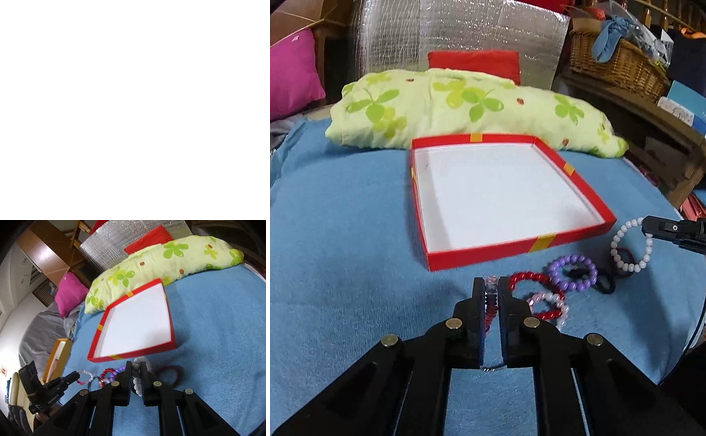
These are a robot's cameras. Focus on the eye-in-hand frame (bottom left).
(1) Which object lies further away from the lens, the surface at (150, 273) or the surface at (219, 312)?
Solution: the surface at (150, 273)
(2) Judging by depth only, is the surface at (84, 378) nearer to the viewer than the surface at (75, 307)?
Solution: yes
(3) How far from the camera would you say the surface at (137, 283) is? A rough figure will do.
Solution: 36 centimetres
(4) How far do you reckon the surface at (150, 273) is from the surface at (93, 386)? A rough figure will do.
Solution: 42 centimetres
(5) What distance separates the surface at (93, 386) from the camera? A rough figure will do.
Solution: 26 centimetres
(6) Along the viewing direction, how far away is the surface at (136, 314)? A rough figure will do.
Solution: 31 centimetres
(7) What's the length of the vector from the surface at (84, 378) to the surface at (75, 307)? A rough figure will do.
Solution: 73 centimetres
